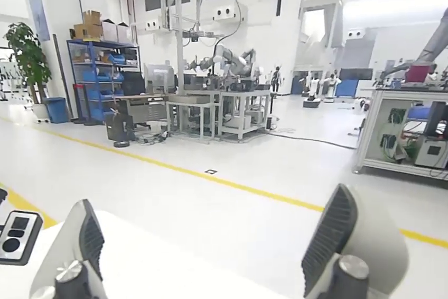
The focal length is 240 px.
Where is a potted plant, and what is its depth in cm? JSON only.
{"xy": [31, 61], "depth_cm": 458.8}
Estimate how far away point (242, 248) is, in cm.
164.6
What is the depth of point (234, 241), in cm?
172.2
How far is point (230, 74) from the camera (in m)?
3.87
